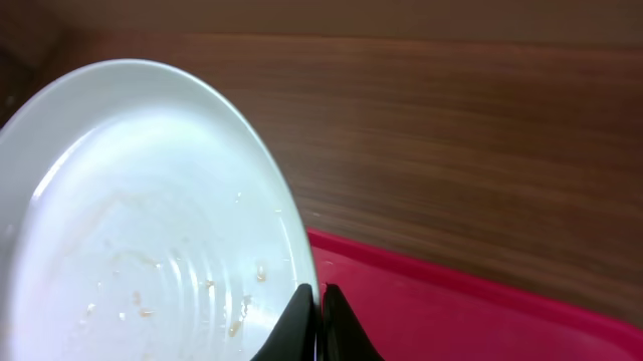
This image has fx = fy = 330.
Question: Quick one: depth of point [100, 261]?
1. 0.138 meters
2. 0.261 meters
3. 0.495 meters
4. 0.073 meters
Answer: 1

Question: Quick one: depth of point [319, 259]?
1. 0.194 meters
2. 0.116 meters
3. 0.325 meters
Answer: 3

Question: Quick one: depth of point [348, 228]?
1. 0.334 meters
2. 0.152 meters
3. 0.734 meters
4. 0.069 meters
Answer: 1

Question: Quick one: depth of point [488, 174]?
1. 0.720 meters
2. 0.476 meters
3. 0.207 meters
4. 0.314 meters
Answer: 4

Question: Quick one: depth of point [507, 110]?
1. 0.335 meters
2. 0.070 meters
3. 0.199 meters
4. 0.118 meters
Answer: 1

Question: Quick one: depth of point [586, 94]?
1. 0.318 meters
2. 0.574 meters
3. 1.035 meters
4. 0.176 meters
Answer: 1

